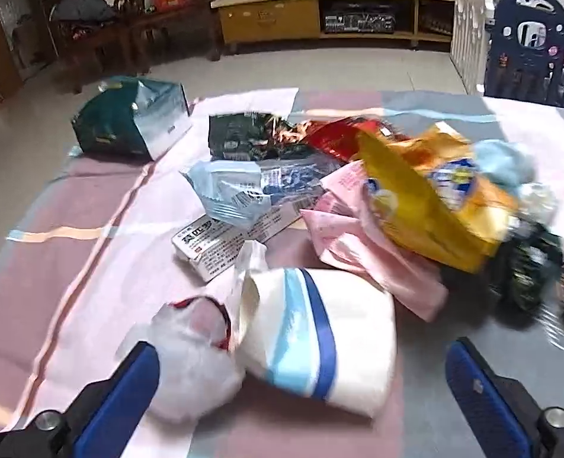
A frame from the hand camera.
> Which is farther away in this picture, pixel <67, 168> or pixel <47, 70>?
That would be pixel <47, 70>.
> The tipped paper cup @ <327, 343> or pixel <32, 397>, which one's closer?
the tipped paper cup @ <327, 343>
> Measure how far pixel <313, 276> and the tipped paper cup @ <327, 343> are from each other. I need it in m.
About 0.041m.
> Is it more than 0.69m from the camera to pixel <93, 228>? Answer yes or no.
No
